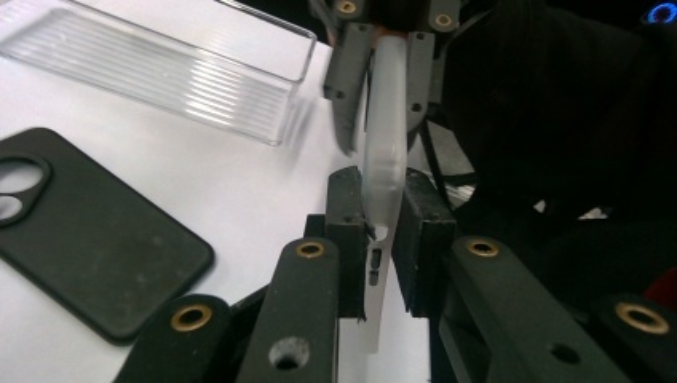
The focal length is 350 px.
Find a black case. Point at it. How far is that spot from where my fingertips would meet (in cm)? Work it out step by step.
Where the fingertips would meet: at (369, 197), depth ≈ 11.2 cm
Black case: at (88, 246), depth ≈ 20.8 cm
Forward = object depth - fingertip depth = 20.8 - 11.2 = 9.6 cm
Right of the fingertips ≈ -16.1 cm
Down from the fingertips ≈ 3.1 cm
Straight-line distance = √(forward² + right² + down²) = √(9.6² + (-16.1)² + 3.1²) = 19.0 cm
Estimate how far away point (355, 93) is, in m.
0.111
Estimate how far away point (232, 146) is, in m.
0.311
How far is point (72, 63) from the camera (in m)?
0.307
